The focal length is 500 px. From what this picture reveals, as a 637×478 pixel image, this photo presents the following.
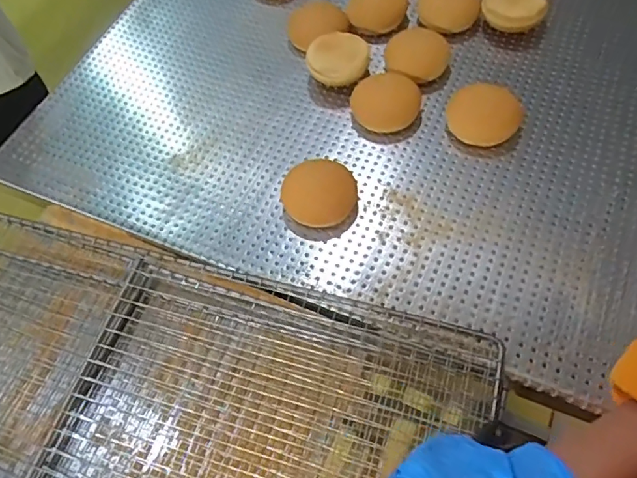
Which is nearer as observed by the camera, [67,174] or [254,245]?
[254,245]

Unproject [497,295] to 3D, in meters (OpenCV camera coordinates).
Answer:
(0.210, 0.067, 0.585)

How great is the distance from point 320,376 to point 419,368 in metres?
0.108

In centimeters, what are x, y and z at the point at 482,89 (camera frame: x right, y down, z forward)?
(23.0, -21.0, 70.0)

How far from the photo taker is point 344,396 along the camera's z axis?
1.752 feet

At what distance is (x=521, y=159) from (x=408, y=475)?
51.2cm

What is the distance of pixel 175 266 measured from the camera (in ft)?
2.034

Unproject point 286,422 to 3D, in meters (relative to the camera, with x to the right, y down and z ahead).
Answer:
(-0.033, 0.193, 0.525)

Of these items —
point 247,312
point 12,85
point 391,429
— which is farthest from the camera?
point 12,85

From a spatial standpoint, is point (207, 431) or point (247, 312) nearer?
point (207, 431)

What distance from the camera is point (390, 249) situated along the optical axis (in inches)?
24.79

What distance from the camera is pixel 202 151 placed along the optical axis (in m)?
0.758

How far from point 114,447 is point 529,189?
0.587 metres

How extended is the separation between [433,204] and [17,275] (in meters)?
0.551

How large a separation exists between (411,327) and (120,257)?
37.2 centimetres

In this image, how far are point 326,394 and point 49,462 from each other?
0.297m

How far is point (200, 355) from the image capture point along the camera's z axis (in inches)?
22.47

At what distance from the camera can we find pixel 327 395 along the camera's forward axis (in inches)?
21.11

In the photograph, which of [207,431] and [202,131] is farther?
[202,131]

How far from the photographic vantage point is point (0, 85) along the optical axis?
3.339 feet

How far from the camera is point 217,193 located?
706mm

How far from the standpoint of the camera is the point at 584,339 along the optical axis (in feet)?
1.778

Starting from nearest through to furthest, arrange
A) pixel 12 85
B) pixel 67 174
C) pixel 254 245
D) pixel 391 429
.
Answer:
pixel 391 429, pixel 254 245, pixel 67 174, pixel 12 85
